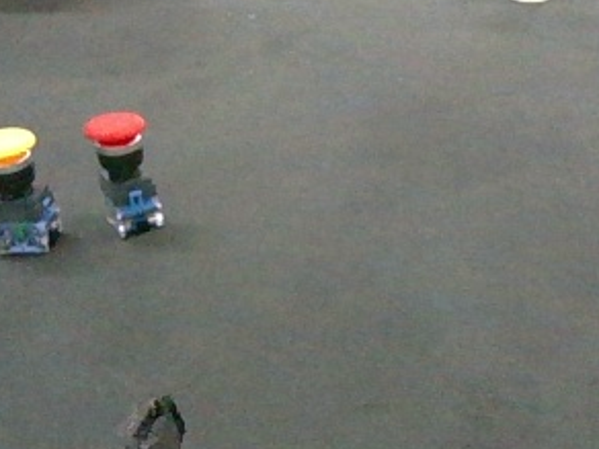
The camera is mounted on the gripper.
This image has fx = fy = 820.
Along the camera's viewing axis, the point at (384,263) is 55 centimetres out.
Given the point at (386,13) and the point at (46,247), the farther one from the lens is the point at (386,13).
Between the point at (540,21) and the point at (419,222), the one lying at greater depth is the point at (540,21).
Looking through the camera, the point at (388,181) is about 66 centimetres away.
